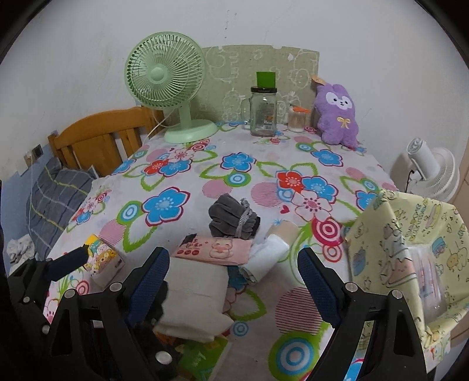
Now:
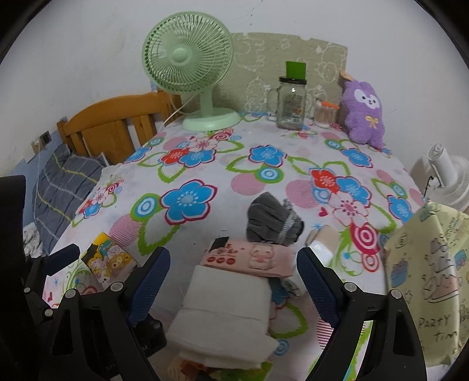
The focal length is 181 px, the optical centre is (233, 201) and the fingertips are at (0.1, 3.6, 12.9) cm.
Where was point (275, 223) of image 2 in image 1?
[232, 219]
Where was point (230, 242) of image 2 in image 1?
[197, 238]
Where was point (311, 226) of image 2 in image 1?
[271, 222]
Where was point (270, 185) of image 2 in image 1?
[237, 188]
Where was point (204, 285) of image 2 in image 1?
[173, 271]
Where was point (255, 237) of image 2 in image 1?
[217, 233]
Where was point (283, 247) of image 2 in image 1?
[242, 240]
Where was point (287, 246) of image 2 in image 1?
[245, 239]
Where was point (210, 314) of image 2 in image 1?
[174, 293]
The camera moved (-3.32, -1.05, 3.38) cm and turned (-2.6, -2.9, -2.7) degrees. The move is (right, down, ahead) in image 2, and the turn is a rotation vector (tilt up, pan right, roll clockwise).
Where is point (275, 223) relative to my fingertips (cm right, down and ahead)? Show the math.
In image 1: (232, 219)
Lens distortion: small
Corrected for the turn = (232, 219) rotated by (2.6, 2.9, 2.7) degrees = (241, 211)
Parallax in x = 241 − 275 = -34 px
Pixels from centre = 241 − 233 = 8 px
Depth = (focal length × move right − pixels from centre × move ahead) / parallax = (181 × (-3.32) − 8 × 3.38) / (-34) = (-600.92 − 27.04) / (-34) = -627.96 / (-34) = 18.5 cm
Right of the camera = (x − centre x) × depth / focal length = (275 − 233) × 18.5 / 181 = 4.3 cm
Down from the camera = (y − centre y) × depth / focal length = (223 − 201) × 18.5 / 181 = 2.2 cm
Offset = (right, down, depth) − fingertips = (4.3, 2.2, 18.5) − (0.1, 3.6, 12.9) = (4.2, -1.4, 5.6) cm
Between the fingers? no
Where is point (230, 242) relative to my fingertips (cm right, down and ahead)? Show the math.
In image 1: (197, 238)
Lens distortion: small
Corrected for the turn = (197, 238) rotated by (2.6, 2.9, 2.7) degrees = (205, 228)
Parallax in x = 205 − 230 = -25 px
Pixels from centre = 205 − 233 = -28 px
Depth = (focal length × move right − pixels from centre × move ahead) / parallax = (181 × (-3.32) − (-28) × 3.38) / (-25) = (-600.92 − (-94.64)) / (-25) = -506.28 / (-25) = 20.3 cm
Right of the camera = (x − centre x) × depth / focal length = (230 − 233) × 20.3 / 181 = -0.3 cm
Down from the camera = (y − centre y) × depth / focal length = (242 − 201) × 20.3 / 181 = 4.6 cm
Offset = (right, down, depth) − fingertips = (-0.3, 4.6, 20.3) − (0.1, 3.6, 12.9) = (-0.4, 1.0, 7.4) cm
Between the fingers? no
